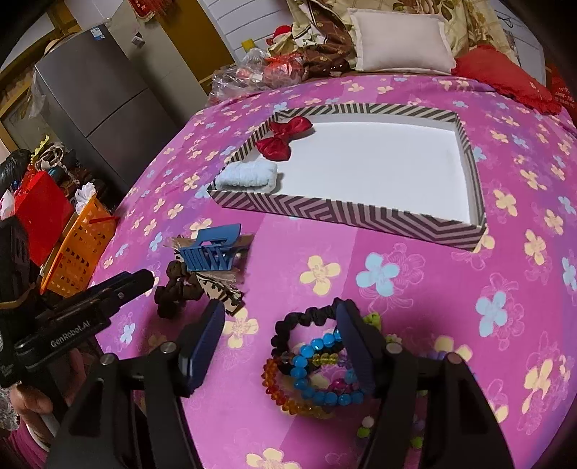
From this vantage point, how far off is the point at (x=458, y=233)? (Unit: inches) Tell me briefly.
The point at (x=458, y=233) is at a depth of 5 inches.
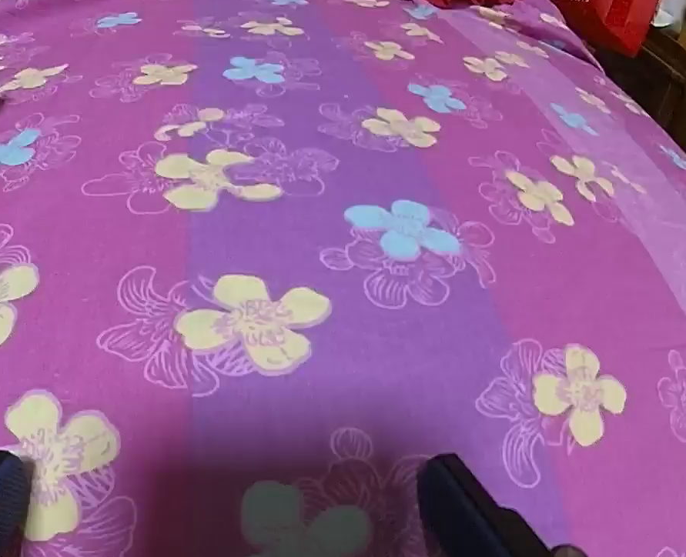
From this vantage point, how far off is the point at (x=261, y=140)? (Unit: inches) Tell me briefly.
The point at (x=261, y=140) is at a depth of 8 inches.
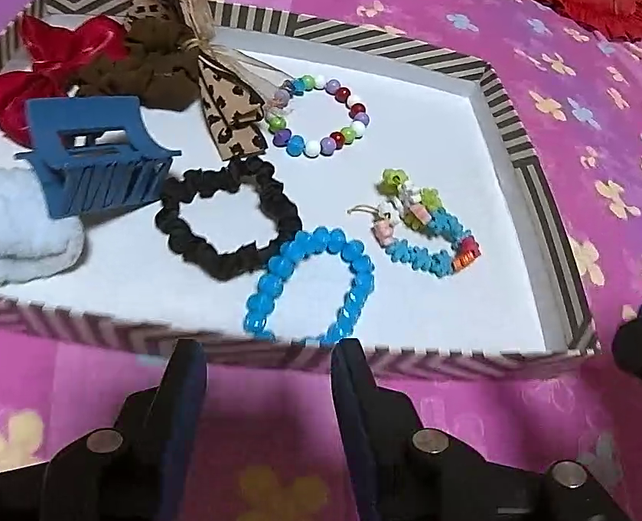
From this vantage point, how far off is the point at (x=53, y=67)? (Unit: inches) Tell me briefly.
The point at (x=53, y=67) is at a depth of 9 inches.
